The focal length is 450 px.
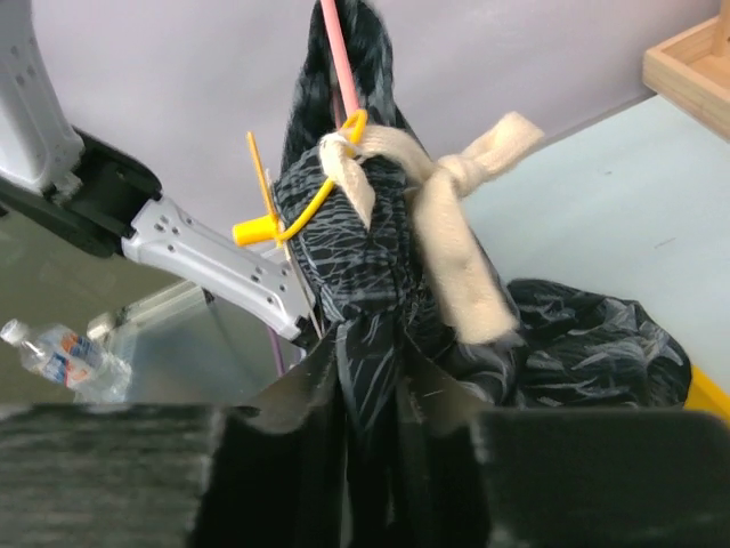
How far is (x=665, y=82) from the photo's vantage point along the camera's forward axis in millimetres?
643

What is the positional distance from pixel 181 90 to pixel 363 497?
63.0 cm

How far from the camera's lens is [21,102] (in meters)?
0.315

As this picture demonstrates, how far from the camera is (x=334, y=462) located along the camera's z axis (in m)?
0.085

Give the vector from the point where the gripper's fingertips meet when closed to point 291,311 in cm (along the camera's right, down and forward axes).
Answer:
(-8.1, 1.9, 31.5)

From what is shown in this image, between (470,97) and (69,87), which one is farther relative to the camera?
(470,97)

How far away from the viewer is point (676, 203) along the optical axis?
548mm

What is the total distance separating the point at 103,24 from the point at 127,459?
0.651 metres

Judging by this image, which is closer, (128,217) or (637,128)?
(128,217)

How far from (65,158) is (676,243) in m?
0.645

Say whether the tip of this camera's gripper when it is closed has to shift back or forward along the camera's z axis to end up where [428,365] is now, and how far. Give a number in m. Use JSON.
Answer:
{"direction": "back", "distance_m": 0.049}

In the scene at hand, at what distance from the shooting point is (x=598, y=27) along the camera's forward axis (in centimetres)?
64.0

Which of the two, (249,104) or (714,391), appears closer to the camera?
(714,391)

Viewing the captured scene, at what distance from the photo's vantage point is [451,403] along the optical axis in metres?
0.079

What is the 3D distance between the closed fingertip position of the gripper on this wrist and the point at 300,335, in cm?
33.4

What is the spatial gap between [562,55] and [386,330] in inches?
27.91

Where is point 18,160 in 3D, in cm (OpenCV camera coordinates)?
(-28.3, -9.4, 35.5)

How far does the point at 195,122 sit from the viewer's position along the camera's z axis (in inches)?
24.75

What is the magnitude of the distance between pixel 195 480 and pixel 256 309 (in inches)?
17.86

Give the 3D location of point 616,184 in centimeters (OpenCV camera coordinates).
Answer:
(33.5, -12.6, 60.2)

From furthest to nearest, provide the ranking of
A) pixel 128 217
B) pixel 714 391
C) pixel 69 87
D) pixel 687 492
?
pixel 69 87 → pixel 128 217 → pixel 714 391 → pixel 687 492

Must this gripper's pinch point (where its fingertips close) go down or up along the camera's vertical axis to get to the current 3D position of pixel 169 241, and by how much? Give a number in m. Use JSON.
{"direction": "up", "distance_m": 0.051}

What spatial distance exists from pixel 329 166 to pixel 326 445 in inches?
3.27

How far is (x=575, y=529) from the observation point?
0.029 meters

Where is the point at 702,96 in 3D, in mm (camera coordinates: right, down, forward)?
(439, -238, 583)

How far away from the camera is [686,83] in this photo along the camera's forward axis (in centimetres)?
60.4

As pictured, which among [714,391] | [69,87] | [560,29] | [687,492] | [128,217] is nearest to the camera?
[687,492]
